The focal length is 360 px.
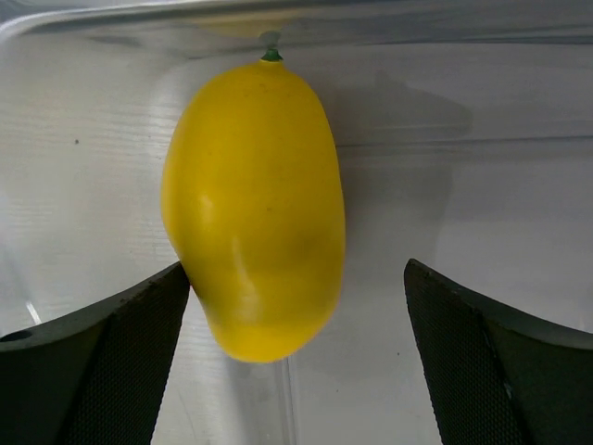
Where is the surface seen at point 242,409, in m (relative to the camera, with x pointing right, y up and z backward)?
(-0.035, -0.121, -0.229)

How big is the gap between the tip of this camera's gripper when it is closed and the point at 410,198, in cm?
6.4

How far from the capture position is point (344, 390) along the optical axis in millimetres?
220

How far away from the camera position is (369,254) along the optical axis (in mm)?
181

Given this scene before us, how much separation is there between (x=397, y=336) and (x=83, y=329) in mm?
165

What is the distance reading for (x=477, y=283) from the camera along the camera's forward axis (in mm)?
184

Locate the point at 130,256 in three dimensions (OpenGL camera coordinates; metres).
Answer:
(-0.086, -0.018, -0.185)

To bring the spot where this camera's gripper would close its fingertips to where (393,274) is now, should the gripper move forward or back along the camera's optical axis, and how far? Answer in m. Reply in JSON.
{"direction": "forward", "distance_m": 0.036}

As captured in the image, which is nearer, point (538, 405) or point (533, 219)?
point (538, 405)

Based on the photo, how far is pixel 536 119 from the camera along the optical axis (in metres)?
0.149

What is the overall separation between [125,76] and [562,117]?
0.183m

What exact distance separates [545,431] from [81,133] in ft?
0.616

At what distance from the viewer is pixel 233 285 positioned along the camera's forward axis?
11.9cm

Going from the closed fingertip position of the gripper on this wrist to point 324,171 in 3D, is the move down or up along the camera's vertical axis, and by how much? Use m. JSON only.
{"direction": "up", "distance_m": 0.034}

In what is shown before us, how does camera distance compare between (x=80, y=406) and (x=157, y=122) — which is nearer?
(x=80, y=406)

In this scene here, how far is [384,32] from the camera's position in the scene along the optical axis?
0.456ft

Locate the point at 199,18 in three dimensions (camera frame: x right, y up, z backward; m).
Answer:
(-0.037, 0.078, -0.139)

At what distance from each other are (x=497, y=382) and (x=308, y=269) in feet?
0.205

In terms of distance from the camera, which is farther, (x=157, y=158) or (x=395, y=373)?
(x=395, y=373)

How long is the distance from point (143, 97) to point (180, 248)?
73mm

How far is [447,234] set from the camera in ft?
0.570

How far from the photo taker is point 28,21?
0.460 feet

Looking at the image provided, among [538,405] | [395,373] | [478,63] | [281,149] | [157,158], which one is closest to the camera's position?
[538,405]

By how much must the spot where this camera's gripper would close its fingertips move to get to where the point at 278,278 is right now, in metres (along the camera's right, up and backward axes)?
(-0.004, -0.001, 0.030)

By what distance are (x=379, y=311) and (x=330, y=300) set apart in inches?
2.75

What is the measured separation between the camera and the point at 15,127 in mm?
156

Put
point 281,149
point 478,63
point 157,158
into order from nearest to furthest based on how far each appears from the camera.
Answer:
point 281,149 → point 478,63 → point 157,158
